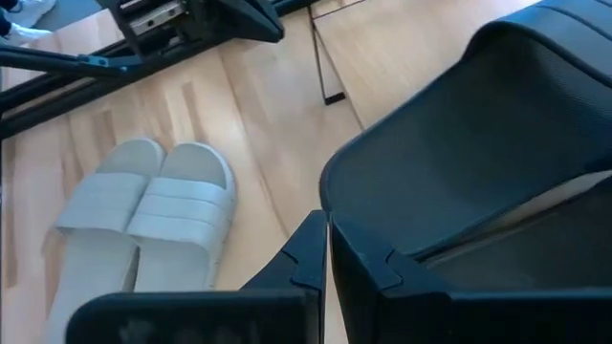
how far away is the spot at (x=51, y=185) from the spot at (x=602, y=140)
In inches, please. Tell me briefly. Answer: Roughly 23.5 inches.
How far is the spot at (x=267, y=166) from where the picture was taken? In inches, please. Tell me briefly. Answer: 15.7 inches, roughly.
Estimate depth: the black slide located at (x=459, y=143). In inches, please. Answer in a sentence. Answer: The black slide located at (x=459, y=143) sits about 7.8 inches away.
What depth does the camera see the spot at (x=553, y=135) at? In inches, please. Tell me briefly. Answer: Close to 7.3 inches.
